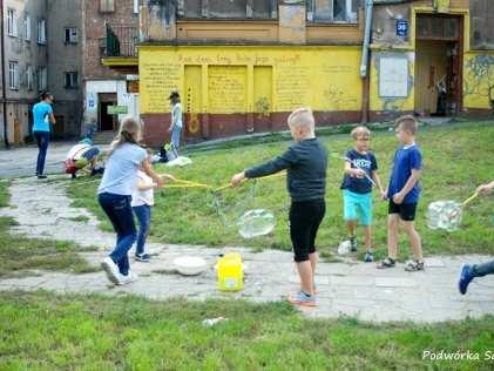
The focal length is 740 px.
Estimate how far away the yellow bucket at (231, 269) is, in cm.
728.5
